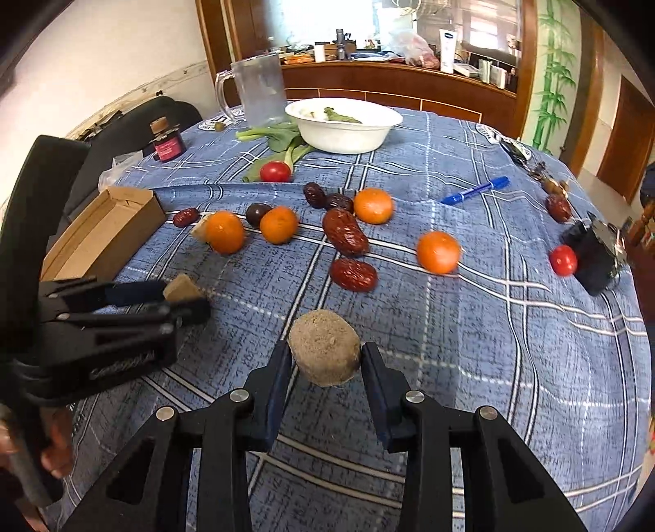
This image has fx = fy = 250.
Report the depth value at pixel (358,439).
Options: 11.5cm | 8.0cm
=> 11.5cm
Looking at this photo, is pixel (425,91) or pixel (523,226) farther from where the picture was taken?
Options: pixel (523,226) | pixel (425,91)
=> pixel (425,91)
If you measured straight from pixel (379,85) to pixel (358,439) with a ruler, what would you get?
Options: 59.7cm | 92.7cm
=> 92.7cm
